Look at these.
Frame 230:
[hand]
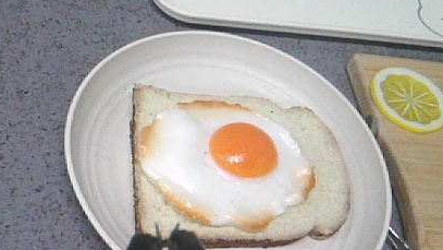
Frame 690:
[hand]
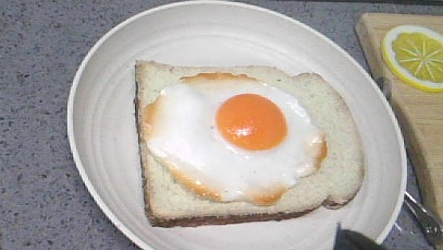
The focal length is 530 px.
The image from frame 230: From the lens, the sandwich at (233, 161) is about 0.312 meters away.
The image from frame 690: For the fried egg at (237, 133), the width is 0.090 meters.
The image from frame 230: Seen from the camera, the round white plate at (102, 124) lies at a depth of 0.334 meters.
